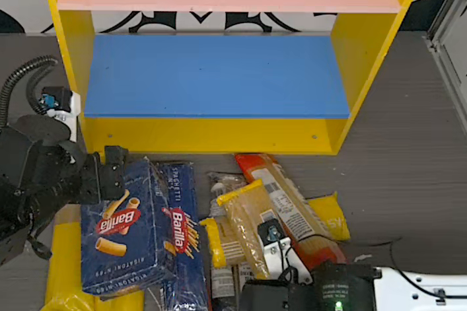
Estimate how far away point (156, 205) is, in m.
0.813
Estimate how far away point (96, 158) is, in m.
0.602
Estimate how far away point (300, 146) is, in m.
1.021
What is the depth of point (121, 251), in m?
0.789
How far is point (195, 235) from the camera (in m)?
0.850
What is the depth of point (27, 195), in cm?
50.8
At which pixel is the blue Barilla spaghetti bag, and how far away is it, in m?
(182, 296), 0.782 m
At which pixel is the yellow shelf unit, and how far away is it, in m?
(227, 39), 1.267 m
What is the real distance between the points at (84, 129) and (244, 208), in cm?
33.1
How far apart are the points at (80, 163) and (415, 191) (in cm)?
67.4
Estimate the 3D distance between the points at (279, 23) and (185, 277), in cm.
69.7
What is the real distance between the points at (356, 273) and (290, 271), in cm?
14.8
